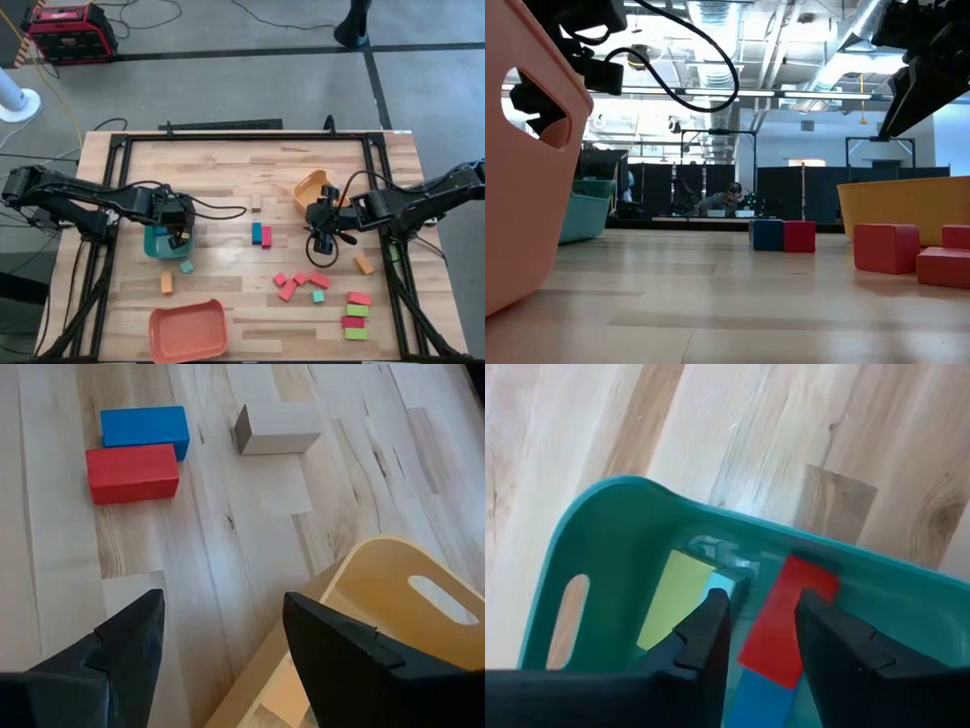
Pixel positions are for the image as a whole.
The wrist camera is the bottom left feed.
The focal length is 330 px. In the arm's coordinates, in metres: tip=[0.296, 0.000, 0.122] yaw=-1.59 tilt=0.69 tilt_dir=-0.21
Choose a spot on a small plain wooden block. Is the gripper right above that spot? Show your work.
Small plain wooden block: at (277, 427)
Where the gripper would land: (183, 629)
Gap right in the picture: about 0.065 m
Gap up in the picture: about 0.151 m
Picture right, in the arm's axes = (cos(yaw), sin(yaw)) = (cos(-1.59), sin(-1.59)) = (-0.019, -1.000)
Picture up, in the arm's axes = (-sin(yaw), cos(yaw)) = (1.000, -0.019)
Move = gap right * picture right + gap up * picture up = 0.065 * (-0.019, -1.000) + 0.151 * (1.000, -0.019) = (0.150, -0.068) m
Target = tip + move = (0.296, 0.000) + (0.150, -0.068) = (0.446, -0.068) m
Distance to move = sqrt(0.150^2 + (-0.068)^2) = 0.165 m
Lined up (within 0.02 m)? 0.165 >= 0.02, so no
